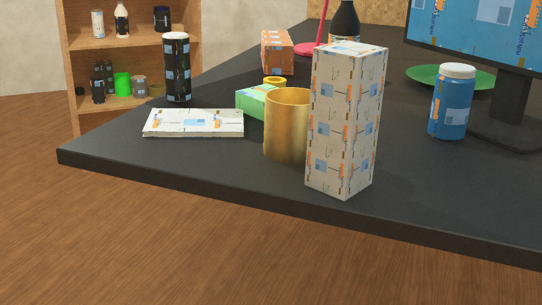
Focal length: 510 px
Determine the distance from the surface at x=105, y=210 to the box seen at x=277, y=52.
=> Around 136.1 centimeters, point to point.
Determine the distance from the mug seen at x=286, y=124 to the jar seen at x=451, y=101.
=> Around 29.7 centimeters, point to point.
Determine the distance from the surface at x=519, y=3 to the book seen at x=195, y=123.
=> Around 59.8 centimeters, point to point.
Determine the distance from the surface at x=286, y=276 to the surface at x=476, y=94.
=> Around 101.2 centimeters, point to point.
Determine the distance from the surface at x=371, y=140 to the surface at x=369, y=88.
=> Around 8.1 centimeters, point to point.
Do you think the box seen at x=277, y=52 or the jar seen at x=451, y=101 is closer to the camera?
=> The jar is nearer the lens.
depth of the book seen at x=195, y=123
=> It's 89.7 centimeters away.
Judging by depth only, is the surface at x=105, y=210 nearer to the viewer than the surface at x=519, y=3?
=> no
